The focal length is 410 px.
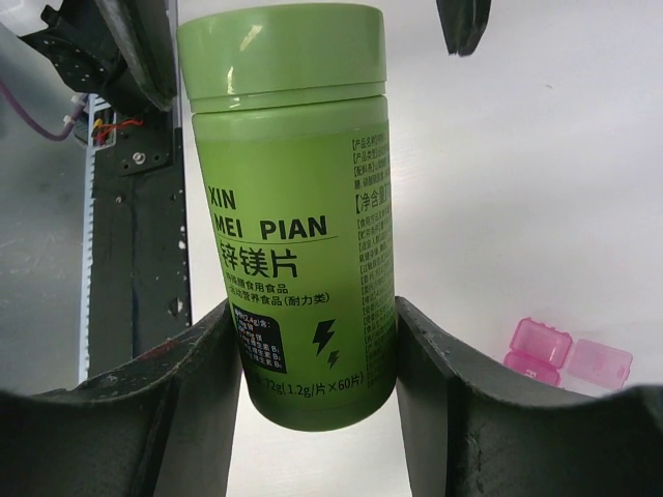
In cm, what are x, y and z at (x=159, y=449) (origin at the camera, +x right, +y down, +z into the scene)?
(-2.9, 3.4, 6.8)

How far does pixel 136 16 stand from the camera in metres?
0.090

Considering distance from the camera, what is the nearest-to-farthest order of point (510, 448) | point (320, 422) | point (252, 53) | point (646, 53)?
point (510, 448) → point (252, 53) → point (320, 422) → point (646, 53)

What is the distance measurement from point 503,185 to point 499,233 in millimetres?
45

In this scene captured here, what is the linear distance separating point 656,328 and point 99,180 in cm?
56.9

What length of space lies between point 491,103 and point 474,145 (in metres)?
0.047

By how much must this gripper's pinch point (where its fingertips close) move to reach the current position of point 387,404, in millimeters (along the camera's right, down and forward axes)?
(52, 109, 193)

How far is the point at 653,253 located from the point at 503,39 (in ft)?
0.790

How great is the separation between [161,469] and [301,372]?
0.044m

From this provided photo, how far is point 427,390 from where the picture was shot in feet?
0.311

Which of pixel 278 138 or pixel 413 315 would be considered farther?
pixel 413 315

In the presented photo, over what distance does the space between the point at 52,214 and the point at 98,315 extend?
0.153 m

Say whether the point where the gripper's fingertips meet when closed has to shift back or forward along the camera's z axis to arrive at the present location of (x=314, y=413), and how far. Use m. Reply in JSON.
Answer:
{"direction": "back", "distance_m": 0.036}

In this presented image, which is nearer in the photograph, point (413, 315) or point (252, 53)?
point (252, 53)

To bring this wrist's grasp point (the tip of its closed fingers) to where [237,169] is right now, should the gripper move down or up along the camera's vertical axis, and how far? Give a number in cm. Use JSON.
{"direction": "up", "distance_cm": 3.8}

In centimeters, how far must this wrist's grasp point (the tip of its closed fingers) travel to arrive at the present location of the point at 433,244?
23.8

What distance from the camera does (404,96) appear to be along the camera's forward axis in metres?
0.409

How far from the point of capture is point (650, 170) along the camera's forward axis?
0.335 meters

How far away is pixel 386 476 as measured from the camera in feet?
1.075

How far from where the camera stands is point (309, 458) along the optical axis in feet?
1.136

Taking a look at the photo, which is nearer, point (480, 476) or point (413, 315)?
point (480, 476)

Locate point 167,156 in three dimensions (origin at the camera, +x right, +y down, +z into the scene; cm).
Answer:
(-18.5, -10.7, 45.6)

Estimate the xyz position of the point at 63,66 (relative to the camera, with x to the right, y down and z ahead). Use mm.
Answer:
(-258, -178, 386)

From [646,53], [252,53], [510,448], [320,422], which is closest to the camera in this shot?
[510,448]

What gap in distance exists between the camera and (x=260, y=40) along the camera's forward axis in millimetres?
76

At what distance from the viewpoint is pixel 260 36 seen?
0.076 m

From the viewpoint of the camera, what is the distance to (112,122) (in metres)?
0.495
